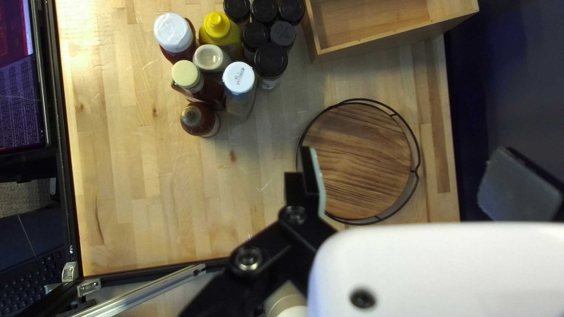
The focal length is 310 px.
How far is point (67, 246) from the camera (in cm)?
58.8
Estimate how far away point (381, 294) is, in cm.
6.5
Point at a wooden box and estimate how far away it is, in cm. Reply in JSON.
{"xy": [351, 26], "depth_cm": 62.4}
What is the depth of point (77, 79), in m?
0.59
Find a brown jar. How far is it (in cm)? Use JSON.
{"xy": [202, 90], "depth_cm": 44.8}
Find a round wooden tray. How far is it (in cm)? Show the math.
Pixel: (355, 134)
Endpoints: (340, 103), (384, 218)
Apparent span = sqrt((384 - 340)**2 + (218 - 103)**2) = 123 px
Real span ~ 24.7 cm
Distance from the camera = focal length * real span / apparent span = 310 * 24.7 / 123 = 62.3 cm
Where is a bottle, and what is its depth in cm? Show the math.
Pixel: (173, 28)
Endpoints: (158, 41), (194, 32)
Apparent span = sqrt((194 - 158)**2 + (41 - 32)**2) = 37 px
Real span ~ 5.5 cm
Distance from the camera = focal length * real span / apparent span = 310 * 5.5 / 37 = 46.1 cm
